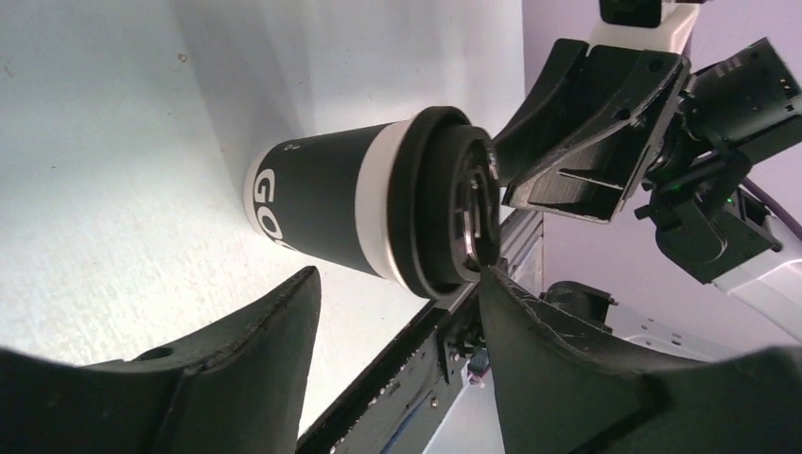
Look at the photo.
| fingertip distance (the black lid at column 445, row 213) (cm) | 3 |
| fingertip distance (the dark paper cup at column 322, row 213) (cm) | 5 |
